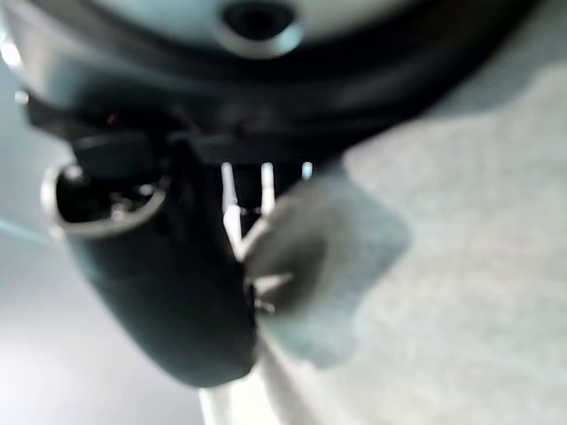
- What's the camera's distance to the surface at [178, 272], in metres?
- 0.064 metres
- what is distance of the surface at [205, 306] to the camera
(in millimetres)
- 72 millimetres
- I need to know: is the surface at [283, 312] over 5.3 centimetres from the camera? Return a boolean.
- true
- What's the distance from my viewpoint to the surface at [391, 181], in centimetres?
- 6.1 centimetres
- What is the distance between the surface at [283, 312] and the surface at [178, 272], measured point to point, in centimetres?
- 3.4 centimetres
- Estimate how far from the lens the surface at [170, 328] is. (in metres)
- 0.071 metres
